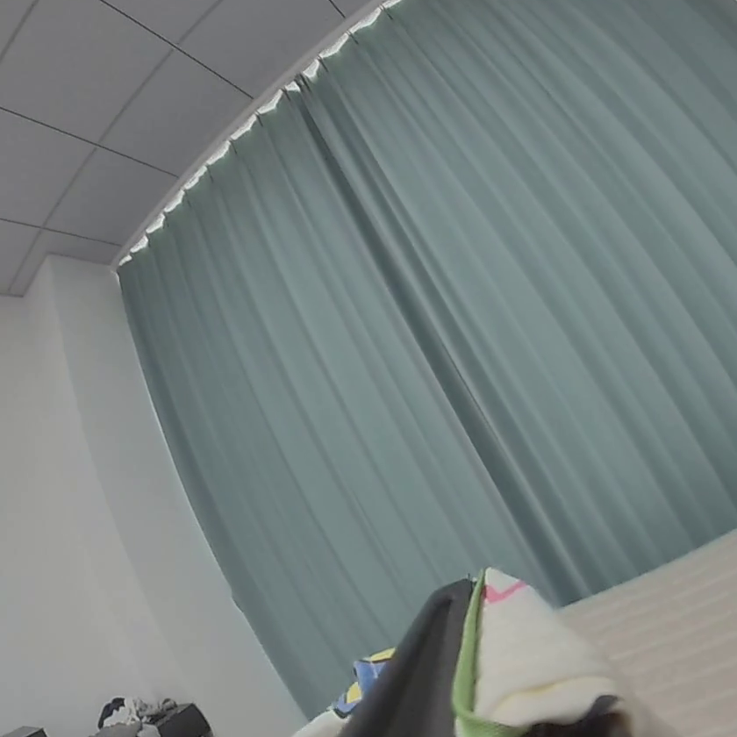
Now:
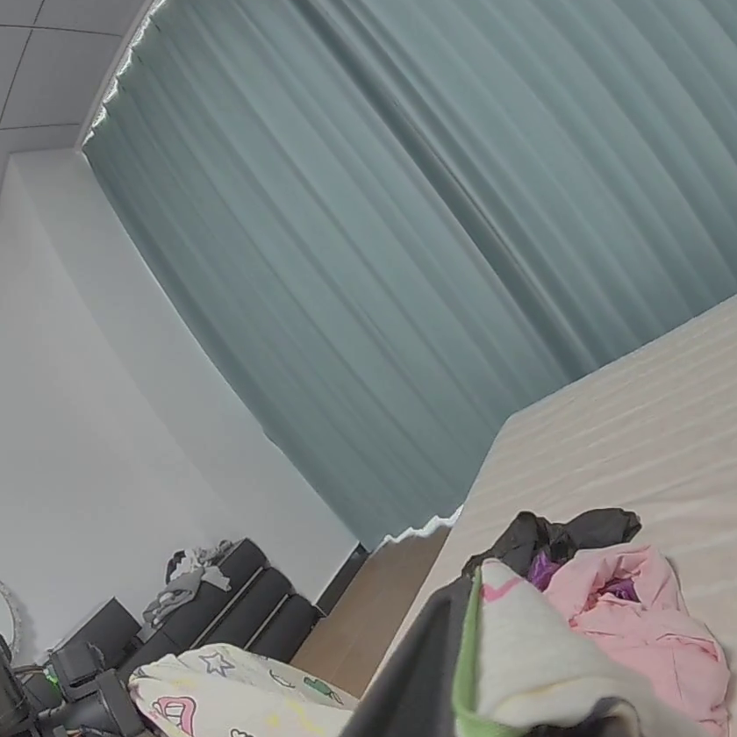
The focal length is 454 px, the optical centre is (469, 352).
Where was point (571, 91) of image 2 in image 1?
[586, 315]
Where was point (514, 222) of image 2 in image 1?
[519, 436]
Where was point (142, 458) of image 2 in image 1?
[101, 592]
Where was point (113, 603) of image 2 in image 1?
[39, 733]
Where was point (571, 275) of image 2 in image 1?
[570, 495]
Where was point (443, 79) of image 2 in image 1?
[466, 289]
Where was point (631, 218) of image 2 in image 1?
[634, 443]
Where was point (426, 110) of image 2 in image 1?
[447, 317]
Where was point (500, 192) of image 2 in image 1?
[508, 405]
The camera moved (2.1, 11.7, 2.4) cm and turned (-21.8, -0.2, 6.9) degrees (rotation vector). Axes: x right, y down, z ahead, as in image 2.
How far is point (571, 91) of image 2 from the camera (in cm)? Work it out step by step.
Same point in image 1: (586, 315)
Lens distortion: too large to triangulate
Depth ~ 132.3 cm
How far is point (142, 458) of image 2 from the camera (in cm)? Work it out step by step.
Same point in image 1: (101, 592)
Lens distortion: too large to triangulate
Depth ~ 200.8 cm
